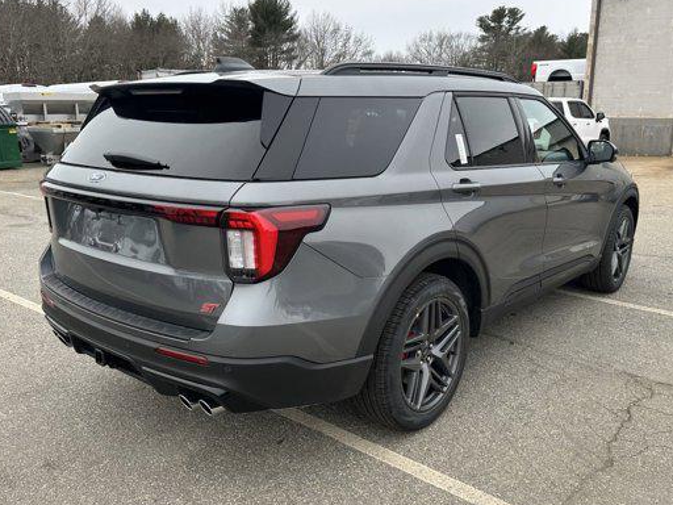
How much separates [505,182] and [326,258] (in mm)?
1523

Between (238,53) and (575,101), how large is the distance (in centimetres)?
3806

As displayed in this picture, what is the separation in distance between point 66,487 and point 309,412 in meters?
1.22

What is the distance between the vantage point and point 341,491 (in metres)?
2.64

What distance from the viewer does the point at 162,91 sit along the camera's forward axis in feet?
9.29

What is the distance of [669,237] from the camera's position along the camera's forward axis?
7890 mm

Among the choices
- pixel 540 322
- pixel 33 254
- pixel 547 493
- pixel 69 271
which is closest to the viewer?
pixel 547 493

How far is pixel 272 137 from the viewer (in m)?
2.47

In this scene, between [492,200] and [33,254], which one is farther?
[33,254]

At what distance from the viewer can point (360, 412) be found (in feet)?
9.80

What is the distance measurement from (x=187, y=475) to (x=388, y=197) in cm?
154

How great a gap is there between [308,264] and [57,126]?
19.3m

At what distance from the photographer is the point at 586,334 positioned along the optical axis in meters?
4.38

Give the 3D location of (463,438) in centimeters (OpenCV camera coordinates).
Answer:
(64, 94, 303)

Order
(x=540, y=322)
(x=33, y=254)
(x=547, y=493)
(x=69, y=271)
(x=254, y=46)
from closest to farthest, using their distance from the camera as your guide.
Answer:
(x=547, y=493), (x=69, y=271), (x=540, y=322), (x=33, y=254), (x=254, y=46)

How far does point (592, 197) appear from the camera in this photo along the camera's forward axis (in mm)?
4554

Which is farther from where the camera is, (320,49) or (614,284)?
(320,49)

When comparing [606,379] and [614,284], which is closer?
[606,379]

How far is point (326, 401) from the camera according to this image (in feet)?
8.60

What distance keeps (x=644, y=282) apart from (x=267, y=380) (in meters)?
4.67

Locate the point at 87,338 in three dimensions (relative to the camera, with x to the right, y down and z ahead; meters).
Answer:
(-1.14, 0.40, 2.85)

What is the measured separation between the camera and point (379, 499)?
8.46ft

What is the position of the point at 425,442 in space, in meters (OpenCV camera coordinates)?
(0.44, 0.94, 3.00)
